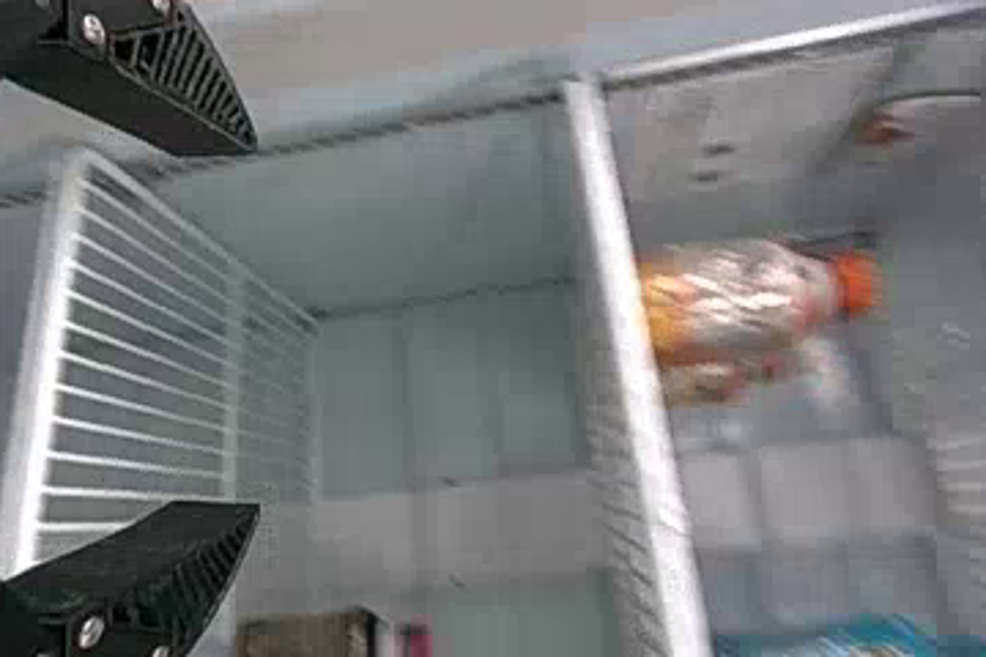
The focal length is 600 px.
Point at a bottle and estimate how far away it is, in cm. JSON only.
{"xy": [738, 294], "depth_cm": 30.2}
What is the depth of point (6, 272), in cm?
48.2
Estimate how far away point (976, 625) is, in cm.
48.5
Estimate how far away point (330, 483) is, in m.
0.612
